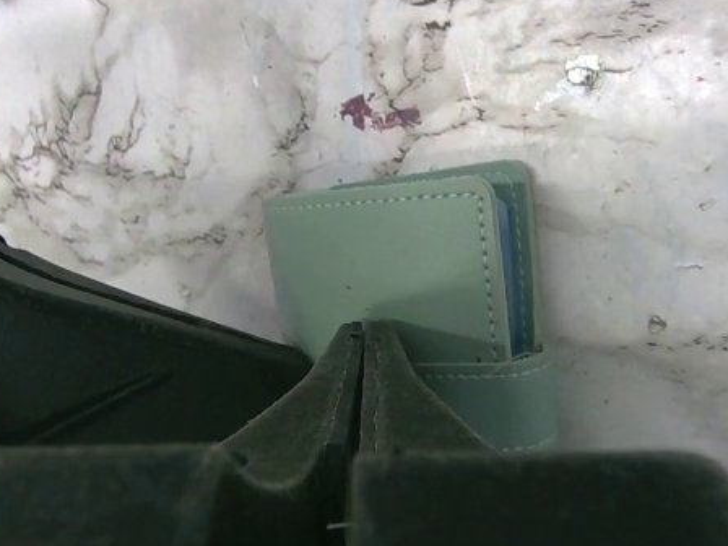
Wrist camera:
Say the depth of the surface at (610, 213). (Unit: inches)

Roughly 5.3 inches from the viewpoint.

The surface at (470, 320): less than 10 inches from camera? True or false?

true

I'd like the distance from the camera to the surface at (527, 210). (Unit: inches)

The depth is 5.5 inches.

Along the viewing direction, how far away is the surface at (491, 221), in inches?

5.1 inches or so.

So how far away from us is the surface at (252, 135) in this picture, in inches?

It's roughly 7.7 inches from the lens.

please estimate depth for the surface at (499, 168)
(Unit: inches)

Its depth is about 5.7 inches.

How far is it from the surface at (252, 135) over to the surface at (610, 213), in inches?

Roughly 4.3 inches in a straight line.

